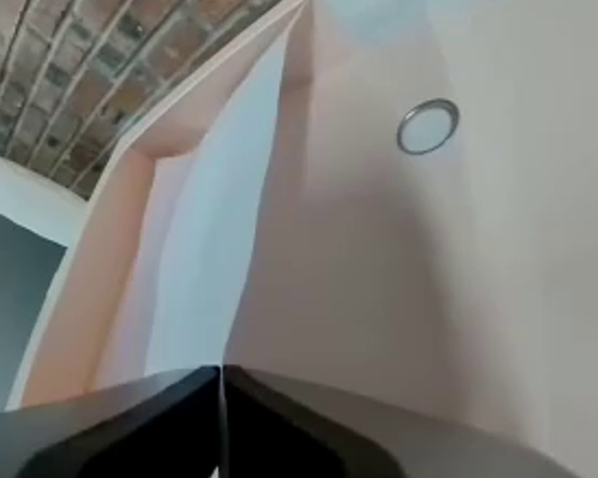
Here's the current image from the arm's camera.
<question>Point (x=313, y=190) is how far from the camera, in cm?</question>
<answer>16.4 cm</answer>
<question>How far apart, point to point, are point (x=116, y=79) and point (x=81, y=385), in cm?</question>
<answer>45.1 cm</answer>
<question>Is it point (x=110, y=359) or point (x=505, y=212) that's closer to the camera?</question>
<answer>Point (x=505, y=212)</answer>
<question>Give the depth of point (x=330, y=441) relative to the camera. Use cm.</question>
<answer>7.1 cm</answer>
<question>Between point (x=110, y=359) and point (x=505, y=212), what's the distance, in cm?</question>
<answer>22.5 cm</answer>
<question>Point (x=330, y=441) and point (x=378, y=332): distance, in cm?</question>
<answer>4.9 cm</answer>
